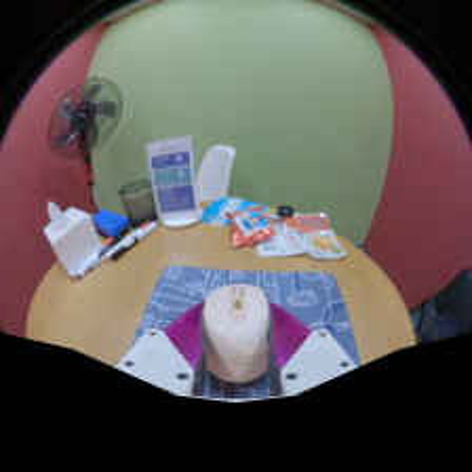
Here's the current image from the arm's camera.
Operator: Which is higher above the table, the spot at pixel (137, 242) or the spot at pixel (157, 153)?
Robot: The spot at pixel (157, 153)
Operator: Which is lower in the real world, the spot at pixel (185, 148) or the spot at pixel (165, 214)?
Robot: The spot at pixel (165, 214)
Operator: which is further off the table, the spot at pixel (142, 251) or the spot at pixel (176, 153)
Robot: The spot at pixel (176, 153)
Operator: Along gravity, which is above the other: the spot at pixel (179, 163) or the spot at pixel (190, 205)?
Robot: The spot at pixel (179, 163)
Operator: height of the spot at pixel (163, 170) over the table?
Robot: 13.2 centimetres
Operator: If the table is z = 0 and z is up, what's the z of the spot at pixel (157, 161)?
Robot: 15.3 centimetres
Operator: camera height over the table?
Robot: 23.1 centimetres
